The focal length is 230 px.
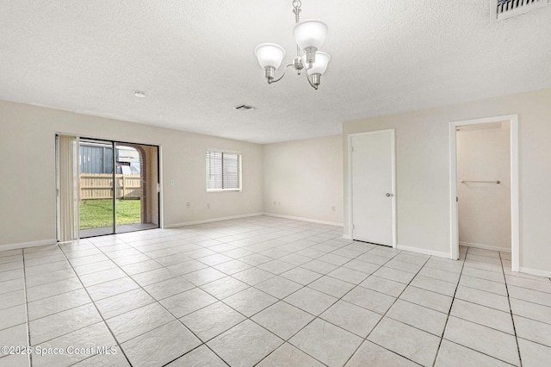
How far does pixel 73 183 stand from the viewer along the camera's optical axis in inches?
178

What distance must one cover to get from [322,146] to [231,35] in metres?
5.01

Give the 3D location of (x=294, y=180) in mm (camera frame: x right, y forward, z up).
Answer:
(588, 7398, 96)

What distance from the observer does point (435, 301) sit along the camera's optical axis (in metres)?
2.34

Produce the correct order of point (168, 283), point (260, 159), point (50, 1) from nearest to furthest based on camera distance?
point (50, 1)
point (168, 283)
point (260, 159)

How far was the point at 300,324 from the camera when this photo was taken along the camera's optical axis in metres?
1.97

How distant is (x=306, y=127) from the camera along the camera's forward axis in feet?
18.3

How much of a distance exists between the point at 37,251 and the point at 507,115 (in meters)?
7.53

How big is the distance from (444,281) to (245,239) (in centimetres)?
328

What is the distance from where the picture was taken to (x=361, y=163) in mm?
4664

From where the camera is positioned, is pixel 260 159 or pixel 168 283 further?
pixel 260 159

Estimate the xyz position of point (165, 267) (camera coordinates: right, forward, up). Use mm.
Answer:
(-1528, 3244, -1169)

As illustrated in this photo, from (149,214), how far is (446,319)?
6.23m

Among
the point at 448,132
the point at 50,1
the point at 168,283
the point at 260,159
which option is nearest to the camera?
the point at 50,1

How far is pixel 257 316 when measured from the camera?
81.8 inches

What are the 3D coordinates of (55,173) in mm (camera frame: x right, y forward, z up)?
(-4064, 4305, 183)

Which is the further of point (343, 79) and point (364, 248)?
point (364, 248)

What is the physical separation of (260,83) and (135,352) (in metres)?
2.96

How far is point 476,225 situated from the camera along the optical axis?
4266 millimetres

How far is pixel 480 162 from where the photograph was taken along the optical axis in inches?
165

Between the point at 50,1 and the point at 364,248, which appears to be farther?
the point at 364,248

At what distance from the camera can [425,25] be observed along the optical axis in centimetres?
187

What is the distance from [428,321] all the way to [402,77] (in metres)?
2.60
